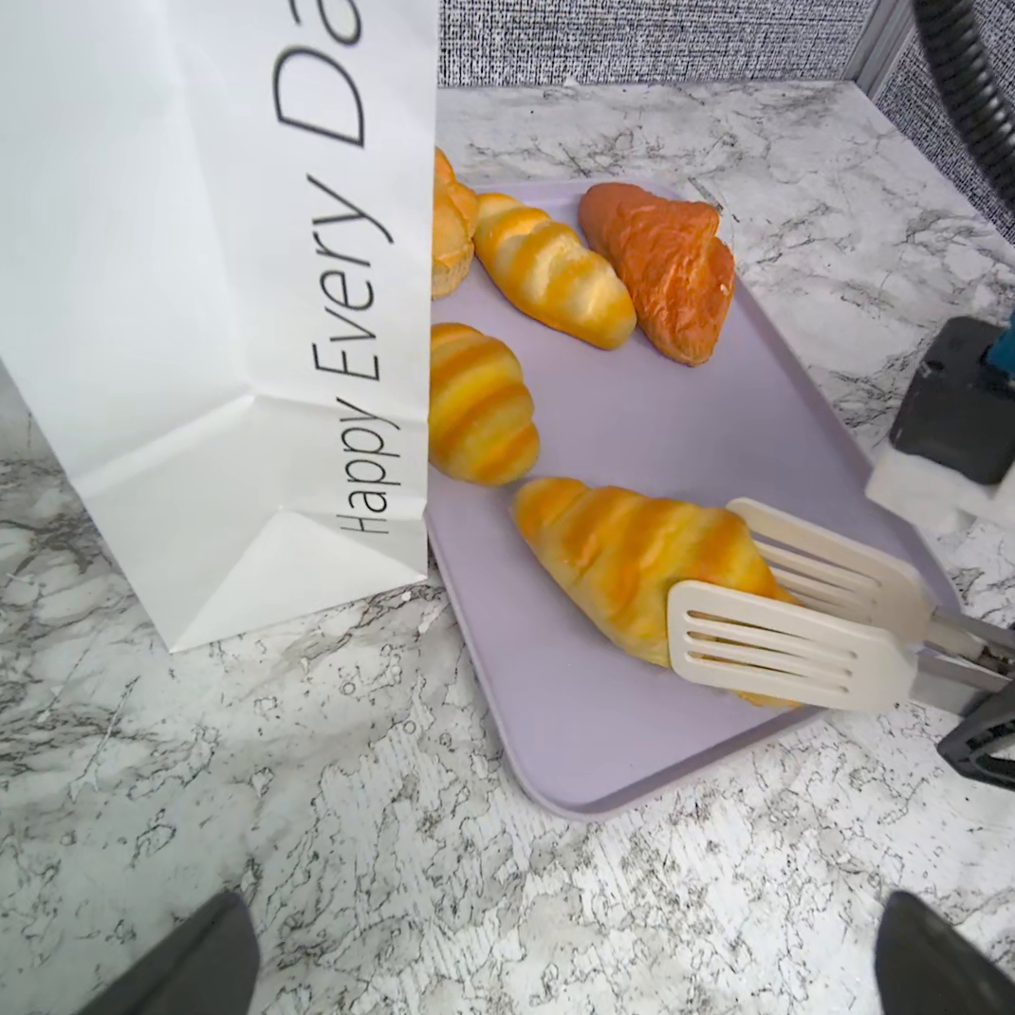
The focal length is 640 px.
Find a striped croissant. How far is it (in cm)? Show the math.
Pixel: (628, 563)
Opposite edges: (569, 597), (716, 507)
Span in pixels = √((716 − 569)² + (597 − 507)²) = 172 px
Actual span ≈ 7.2 cm
Distance = focal length × actual span ÷ span in pixels = 640 × 7.2 ÷ 172 = 26.8 cm
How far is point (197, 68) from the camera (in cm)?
11.9
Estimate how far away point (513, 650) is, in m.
0.293
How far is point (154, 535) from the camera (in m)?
0.205
